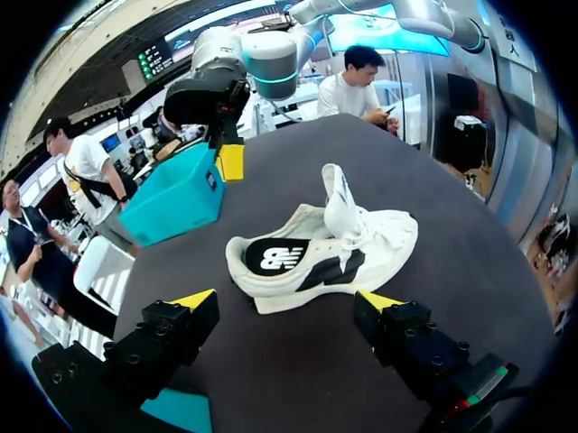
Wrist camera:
Query: what is distance of pixel (203, 220) to the camera
Result: Measured from the camera, pixel (203, 220) is 18.4 inches away.
Query: I need to know: is the shoe at (316, 258) nearer the camera than pixel (244, 250) is? (Y/N)
Result: Y
Query: How far would I have to move to get from the shoe at (316, 258) to pixel (243, 183) in a straight line?
Result: The direct distance between the shoe at (316, 258) and pixel (243, 183) works out to 17.5 inches.
Query: Need depth of pixel (338, 300) from the camera.
Result: Pixel (338, 300) appears at a camera distance of 10.1 inches.
Query: Compared with pixel (243, 183), is pixel (372, 367) closer to the camera? (Y/N)
Result: Y
